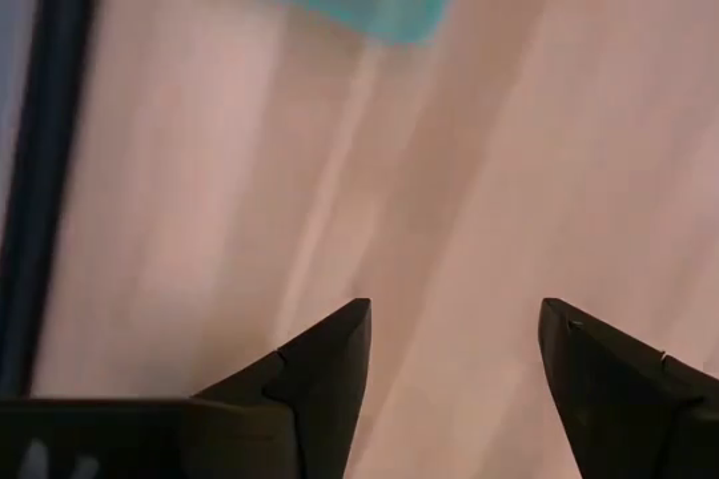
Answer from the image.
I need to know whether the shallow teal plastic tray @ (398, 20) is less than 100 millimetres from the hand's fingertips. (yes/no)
no
